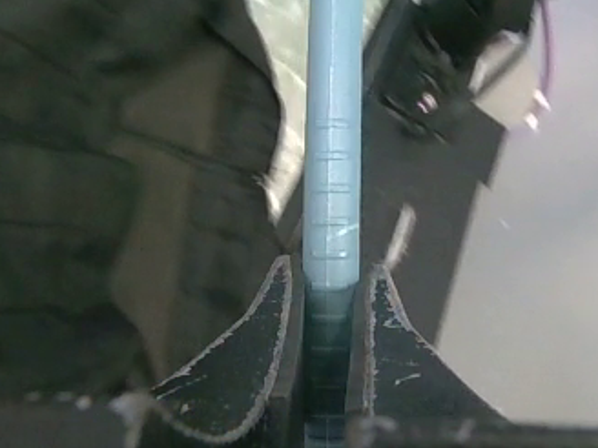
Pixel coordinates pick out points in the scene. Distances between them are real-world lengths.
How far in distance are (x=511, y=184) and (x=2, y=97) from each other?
380 mm

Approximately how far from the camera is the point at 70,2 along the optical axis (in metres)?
0.387

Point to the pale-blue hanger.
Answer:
(334, 26)

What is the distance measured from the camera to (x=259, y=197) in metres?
0.452

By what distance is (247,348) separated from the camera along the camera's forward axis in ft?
0.319

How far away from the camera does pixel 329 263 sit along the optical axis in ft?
0.414

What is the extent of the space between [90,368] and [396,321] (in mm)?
261

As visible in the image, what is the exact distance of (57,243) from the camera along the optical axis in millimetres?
361

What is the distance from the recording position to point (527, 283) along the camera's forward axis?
1.776 ft

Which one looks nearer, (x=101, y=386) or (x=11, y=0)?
(x=101, y=386)

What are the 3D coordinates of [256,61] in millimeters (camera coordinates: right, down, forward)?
(-26, -103, 450)

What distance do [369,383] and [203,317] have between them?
0.327 metres

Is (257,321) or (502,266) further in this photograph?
(502,266)

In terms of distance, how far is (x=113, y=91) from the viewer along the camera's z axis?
42.1cm

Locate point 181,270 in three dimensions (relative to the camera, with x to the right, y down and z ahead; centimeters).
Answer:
(-6.5, 2.6, 41.1)

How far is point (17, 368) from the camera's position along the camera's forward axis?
12.36 inches

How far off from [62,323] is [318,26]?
0.259m

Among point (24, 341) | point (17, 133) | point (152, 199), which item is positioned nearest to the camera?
point (24, 341)
